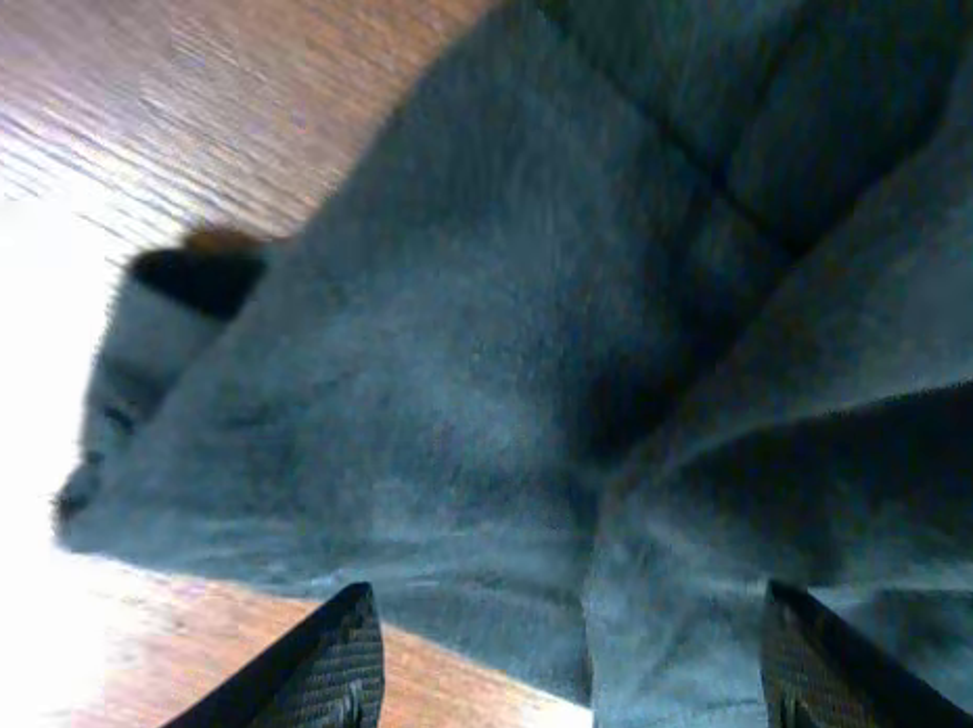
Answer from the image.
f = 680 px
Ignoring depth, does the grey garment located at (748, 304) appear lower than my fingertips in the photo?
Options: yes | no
no
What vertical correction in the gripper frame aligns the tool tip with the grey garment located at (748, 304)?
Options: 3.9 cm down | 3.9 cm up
3.9 cm up
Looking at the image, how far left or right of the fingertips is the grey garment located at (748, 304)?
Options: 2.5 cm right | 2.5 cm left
2.5 cm right
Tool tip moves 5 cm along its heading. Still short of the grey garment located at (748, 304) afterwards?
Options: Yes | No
No
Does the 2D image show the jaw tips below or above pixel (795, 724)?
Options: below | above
above
